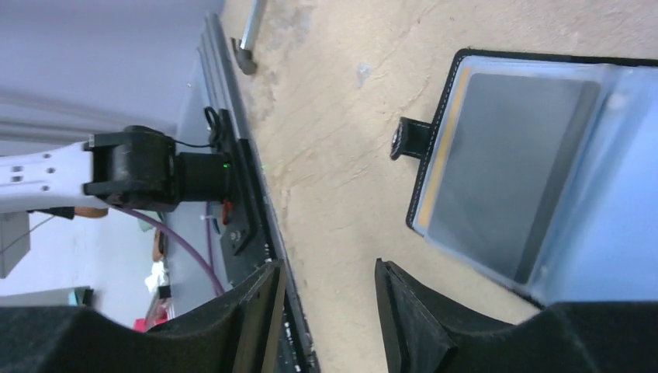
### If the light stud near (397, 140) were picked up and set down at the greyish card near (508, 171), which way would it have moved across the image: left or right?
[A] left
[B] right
B

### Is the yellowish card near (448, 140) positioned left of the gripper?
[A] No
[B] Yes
A

